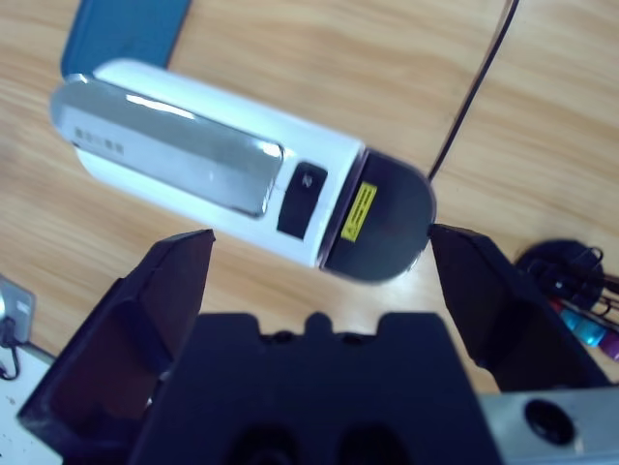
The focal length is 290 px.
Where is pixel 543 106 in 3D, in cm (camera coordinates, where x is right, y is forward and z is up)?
(27.2, 34.2, 17.0)

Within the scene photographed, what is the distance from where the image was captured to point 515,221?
364 mm

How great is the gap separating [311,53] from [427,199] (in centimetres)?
28.2

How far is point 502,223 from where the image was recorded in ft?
1.203

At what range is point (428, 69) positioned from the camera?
0.356 metres

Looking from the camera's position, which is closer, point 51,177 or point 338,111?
point 338,111

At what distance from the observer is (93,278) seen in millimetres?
467

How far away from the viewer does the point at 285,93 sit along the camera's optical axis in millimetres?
386

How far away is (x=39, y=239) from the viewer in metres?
0.474

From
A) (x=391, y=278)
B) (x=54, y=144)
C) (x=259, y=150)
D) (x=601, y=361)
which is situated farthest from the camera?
(x=54, y=144)

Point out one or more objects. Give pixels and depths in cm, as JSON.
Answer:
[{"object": "black capsule stand", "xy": [572, 276], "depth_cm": 34.5}, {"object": "white coffee machine", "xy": [209, 161], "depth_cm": 18.2}]

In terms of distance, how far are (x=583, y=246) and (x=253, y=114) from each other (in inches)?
16.15

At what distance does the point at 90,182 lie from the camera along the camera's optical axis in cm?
44.5

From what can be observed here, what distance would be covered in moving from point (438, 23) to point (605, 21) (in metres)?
0.201

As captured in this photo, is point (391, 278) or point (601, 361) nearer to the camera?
point (391, 278)

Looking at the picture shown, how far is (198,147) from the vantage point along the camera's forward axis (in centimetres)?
18.3

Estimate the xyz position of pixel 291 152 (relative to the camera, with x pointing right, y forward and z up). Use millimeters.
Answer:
(-16, 179, 58)

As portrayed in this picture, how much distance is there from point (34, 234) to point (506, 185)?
2.385 ft
